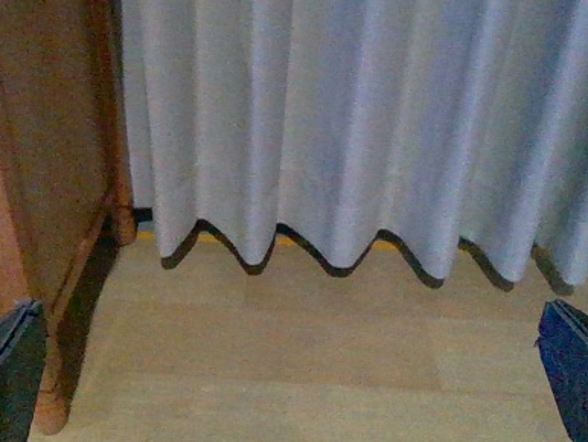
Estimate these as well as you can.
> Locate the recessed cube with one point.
I don't see the recessed cube anywhere in the frame.
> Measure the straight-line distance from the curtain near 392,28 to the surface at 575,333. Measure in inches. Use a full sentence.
The Euclidean distance from the curtain near 392,28 to the surface at 575,333 measures 27.1 inches.
